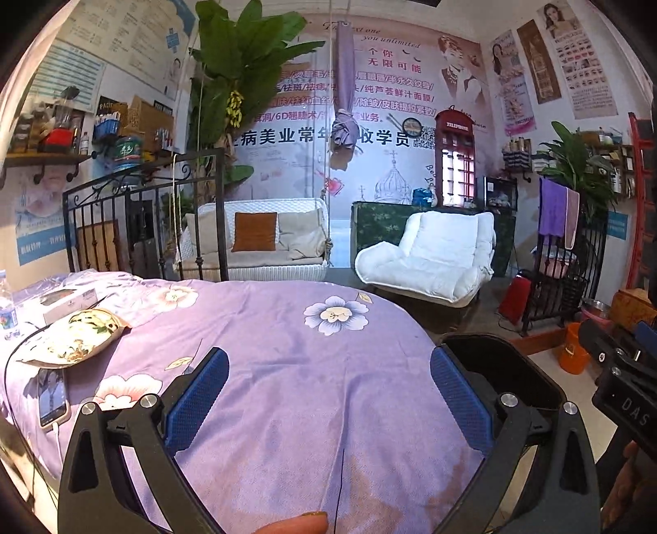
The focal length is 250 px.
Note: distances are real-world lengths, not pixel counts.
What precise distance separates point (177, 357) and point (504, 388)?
2.193 feet

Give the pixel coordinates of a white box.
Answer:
[68,302]

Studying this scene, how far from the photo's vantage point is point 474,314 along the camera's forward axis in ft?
5.295

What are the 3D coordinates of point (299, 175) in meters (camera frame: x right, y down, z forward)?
(-0.334, -1.123, 2.640)

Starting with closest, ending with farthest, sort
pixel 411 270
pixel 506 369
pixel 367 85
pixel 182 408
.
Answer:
pixel 182 408 → pixel 506 369 → pixel 411 270 → pixel 367 85

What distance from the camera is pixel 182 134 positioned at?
222.2cm

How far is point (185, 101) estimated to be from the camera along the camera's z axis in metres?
2.114

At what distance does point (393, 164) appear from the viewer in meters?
2.625

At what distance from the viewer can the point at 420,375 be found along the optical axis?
0.326 m

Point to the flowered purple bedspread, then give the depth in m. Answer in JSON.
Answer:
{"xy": [287, 353], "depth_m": 0.405}

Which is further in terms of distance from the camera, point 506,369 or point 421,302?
point 421,302

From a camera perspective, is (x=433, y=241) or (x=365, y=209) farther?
(x=365, y=209)

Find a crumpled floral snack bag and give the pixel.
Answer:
(74, 336)

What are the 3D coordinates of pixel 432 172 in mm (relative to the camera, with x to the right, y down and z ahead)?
(1217, -1228, 2645)

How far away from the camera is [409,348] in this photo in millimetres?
396

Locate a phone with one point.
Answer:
[52, 396]

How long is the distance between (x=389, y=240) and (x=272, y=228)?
111.9cm

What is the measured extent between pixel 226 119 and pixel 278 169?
2.887ft

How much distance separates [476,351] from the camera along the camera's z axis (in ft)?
1.626

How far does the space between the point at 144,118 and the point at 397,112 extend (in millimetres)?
2787

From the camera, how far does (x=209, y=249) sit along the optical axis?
1.887 metres
